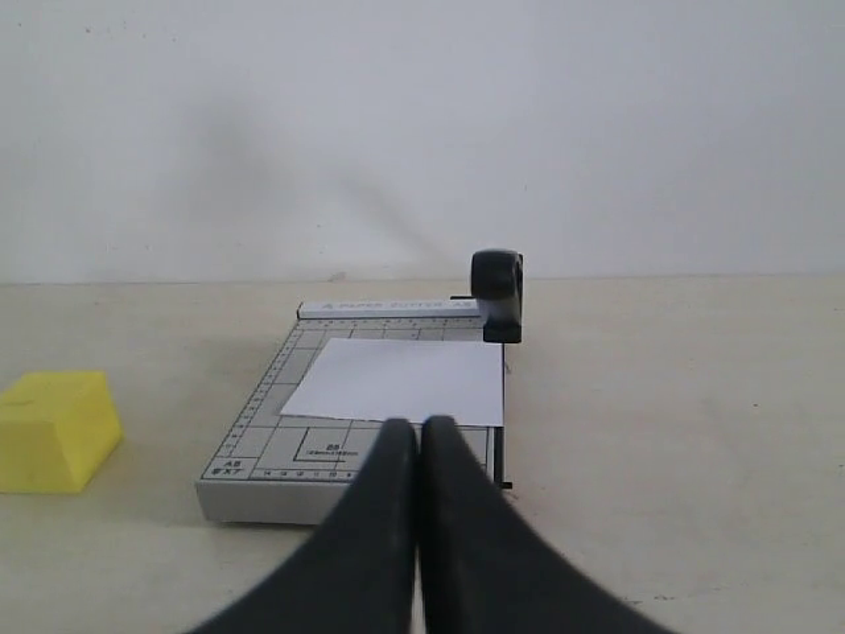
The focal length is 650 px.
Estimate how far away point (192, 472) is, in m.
0.451
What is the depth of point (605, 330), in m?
0.579
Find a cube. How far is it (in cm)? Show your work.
Position in the image: (53, 428)
Opposite edges: (62, 371), (62, 493)
Apparent span = 493 - 371 = 122 px
Real span ≈ 8.4 cm
Distance = focal length × real span / apparent span = 650 × 8.4 / 122 = 44.8 cm
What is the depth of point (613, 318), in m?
0.598
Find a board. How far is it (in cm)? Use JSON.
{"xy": [266, 456], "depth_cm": 40.1}
